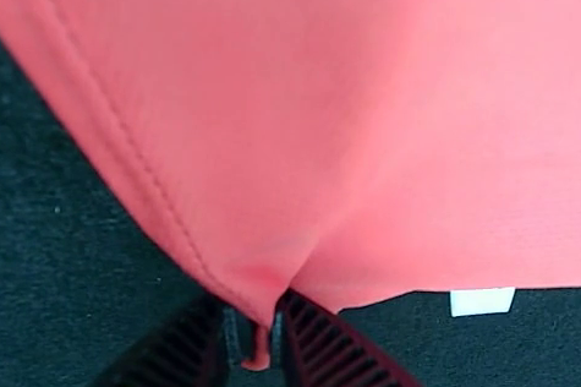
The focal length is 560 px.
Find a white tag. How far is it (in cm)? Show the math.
Position in the image: (481, 300)
Opposite edges: (450, 304), (512, 300)
Apparent size = √((512 - 450)² + (304 - 300)²) = 62 px
Real size ≈ 2.0 cm
Distance from the camera = focal length · real size / apparent size = 560 · 2.0 / 62 = 18.1 cm
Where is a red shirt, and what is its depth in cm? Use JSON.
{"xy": [393, 118], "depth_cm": 11.1}
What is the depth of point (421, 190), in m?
0.127
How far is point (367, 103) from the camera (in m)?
0.106
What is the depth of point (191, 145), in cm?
10.6
